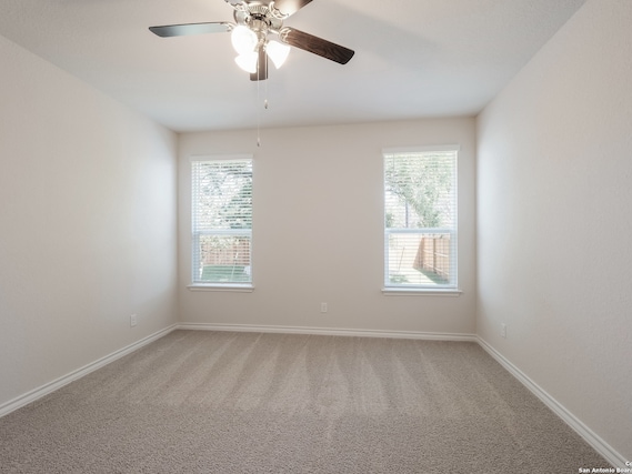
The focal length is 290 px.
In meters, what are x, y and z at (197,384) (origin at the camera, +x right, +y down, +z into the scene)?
(-0.96, 1.19, 2.36)

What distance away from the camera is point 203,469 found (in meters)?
1.51

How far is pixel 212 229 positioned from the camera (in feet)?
12.5

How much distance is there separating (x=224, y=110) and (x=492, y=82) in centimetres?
257

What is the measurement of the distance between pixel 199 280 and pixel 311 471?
286 centimetres

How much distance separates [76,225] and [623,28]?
3.81m

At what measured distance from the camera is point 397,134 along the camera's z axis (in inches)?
134

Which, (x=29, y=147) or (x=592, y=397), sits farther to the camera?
(x=29, y=147)

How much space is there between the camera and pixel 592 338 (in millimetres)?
1657

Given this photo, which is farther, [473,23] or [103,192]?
[103,192]

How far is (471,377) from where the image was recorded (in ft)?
8.05

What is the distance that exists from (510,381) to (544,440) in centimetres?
73

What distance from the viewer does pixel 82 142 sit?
8.32ft

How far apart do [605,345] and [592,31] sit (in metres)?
1.74

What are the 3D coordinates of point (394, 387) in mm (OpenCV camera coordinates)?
(623, 1193, 2307)

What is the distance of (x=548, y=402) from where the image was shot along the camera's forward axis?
2021 millimetres

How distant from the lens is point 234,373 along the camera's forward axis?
256 cm

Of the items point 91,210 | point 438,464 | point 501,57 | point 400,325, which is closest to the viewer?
point 438,464

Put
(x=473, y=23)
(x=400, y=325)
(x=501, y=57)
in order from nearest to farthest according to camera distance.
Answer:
1. (x=473, y=23)
2. (x=501, y=57)
3. (x=400, y=325)

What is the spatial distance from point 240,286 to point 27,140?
2352 millimetres

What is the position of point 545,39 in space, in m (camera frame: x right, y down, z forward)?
(1.56, -1.34, 1.97)

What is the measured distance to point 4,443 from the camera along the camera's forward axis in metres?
1.70

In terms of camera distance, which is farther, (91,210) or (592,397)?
(91,210)
